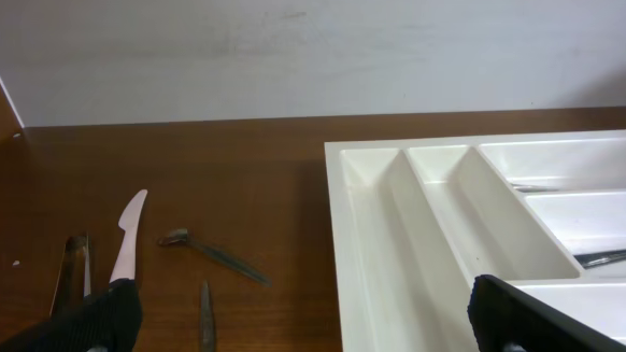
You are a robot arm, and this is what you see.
In camera coordinates, the point at (116, 305) has a depth of 8.4 cm.
The 3D distance between the point at (116, 305) and the point at (173, 58) comes to 54.5 cm.
From the lens, the point at (274, 27) is about 52.8 cm away.
The photo places the point at (43, 101) at a depth of 58.6 cm.
In camera coordinates, the point at (173, 58) has a depth of 55.1 cm.
